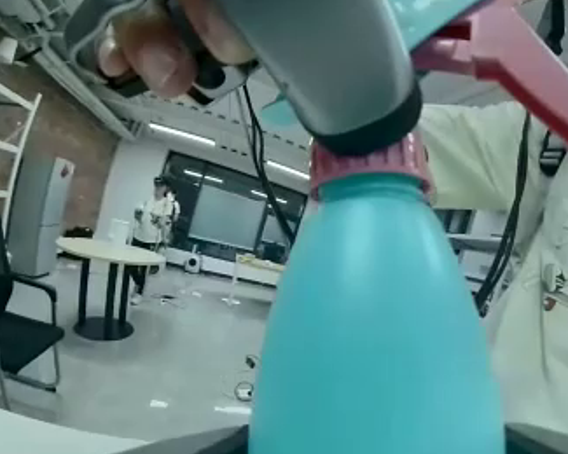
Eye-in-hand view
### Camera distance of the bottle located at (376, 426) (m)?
0.045 m

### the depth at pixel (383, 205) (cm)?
7.2 cm

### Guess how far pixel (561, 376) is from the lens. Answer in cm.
9.7 cm

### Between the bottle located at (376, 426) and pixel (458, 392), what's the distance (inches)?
0.9 in

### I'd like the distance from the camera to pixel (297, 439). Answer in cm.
5.2 cm

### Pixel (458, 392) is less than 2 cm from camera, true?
No

